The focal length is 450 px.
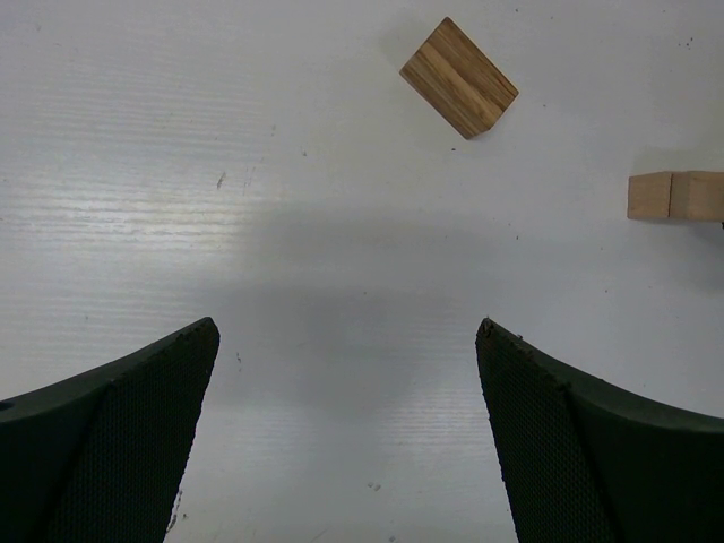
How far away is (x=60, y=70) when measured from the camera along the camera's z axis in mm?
227

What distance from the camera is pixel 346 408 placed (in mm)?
276

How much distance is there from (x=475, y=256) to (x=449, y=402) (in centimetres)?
9.7

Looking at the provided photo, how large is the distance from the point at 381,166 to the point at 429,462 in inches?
7.58

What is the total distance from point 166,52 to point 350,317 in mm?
179

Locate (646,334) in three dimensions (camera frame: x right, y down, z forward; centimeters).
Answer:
(20.8, 4.3, 32.2)

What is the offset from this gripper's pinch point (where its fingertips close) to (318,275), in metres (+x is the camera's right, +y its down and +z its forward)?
(-0.020, -0.017, 0.116)

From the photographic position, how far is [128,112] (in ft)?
0.77

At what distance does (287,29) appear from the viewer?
250 mm

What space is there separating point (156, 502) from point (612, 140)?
0.33 metres

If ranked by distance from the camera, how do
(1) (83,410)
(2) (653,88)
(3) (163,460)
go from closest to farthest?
(1) (83,410)
(3) (163,460)
(2) (653,88)

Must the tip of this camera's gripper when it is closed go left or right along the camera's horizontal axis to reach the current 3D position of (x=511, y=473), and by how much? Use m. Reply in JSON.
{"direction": "right", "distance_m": 0.045}

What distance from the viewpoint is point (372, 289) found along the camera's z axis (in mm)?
273

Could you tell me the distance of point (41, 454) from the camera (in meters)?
0.07

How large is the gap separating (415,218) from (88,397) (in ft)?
0.72

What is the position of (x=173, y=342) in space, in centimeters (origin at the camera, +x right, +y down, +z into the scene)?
(-5.1, 1.8, 11.9)

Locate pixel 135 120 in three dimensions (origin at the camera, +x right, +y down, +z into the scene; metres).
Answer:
(-0.122, -0.083, 0.236)

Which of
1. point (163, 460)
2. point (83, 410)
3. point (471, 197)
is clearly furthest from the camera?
point (471, 197)

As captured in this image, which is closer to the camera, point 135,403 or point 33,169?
point 135,403

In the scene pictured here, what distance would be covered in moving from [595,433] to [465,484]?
0.835 ft

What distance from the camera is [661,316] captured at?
0.32 meters

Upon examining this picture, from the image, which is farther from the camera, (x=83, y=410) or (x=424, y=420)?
(x=424, y=420)

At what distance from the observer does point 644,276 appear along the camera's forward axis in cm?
31.7

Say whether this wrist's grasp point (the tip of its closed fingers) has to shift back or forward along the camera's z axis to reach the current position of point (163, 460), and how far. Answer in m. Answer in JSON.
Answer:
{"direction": "back", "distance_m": 0.038}

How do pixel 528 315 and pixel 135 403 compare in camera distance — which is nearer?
pixel 135 403

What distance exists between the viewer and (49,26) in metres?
0.22

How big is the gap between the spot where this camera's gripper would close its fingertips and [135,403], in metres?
0.07
